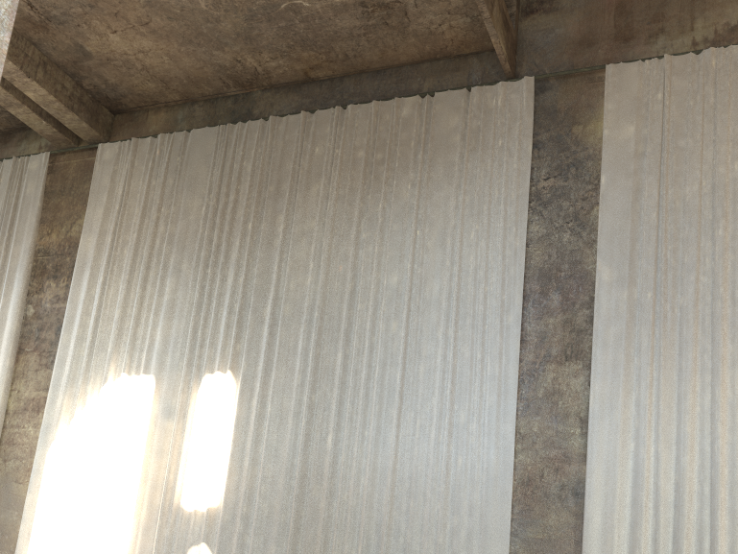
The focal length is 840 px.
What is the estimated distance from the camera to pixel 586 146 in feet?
38.6

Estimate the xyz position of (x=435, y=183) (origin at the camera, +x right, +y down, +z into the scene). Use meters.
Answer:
(0.95, -1.30, 12.30)

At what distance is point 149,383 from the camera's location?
42.4ft

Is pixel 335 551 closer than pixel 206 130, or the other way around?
pixel 335 551

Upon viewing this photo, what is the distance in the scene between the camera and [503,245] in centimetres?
1145

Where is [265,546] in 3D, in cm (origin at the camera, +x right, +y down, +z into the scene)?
(-141, 363, 1107)

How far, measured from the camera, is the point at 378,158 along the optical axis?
42.2 ft

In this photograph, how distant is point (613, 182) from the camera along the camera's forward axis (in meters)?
11.2

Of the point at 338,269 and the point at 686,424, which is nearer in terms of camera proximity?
the point at 686,424

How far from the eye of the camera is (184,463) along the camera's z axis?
12111 mm

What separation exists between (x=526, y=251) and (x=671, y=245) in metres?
1.89

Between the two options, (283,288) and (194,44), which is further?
(194,44)

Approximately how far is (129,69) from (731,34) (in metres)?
9.13

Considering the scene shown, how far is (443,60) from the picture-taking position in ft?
43.7

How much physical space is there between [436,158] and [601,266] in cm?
302

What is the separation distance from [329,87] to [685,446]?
7942mm

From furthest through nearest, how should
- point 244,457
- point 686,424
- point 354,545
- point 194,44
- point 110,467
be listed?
point 194,44, point 110,467, point 244,457, point 354,545, point 686,424

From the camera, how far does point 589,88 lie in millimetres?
12117

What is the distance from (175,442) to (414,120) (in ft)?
19.3

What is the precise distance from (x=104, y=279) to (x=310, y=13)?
5.29m

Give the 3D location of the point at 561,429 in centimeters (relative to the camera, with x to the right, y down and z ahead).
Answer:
(241, 189, 1029)

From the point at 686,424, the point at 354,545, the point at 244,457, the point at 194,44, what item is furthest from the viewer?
the point at 194,44

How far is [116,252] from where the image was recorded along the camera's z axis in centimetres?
1425
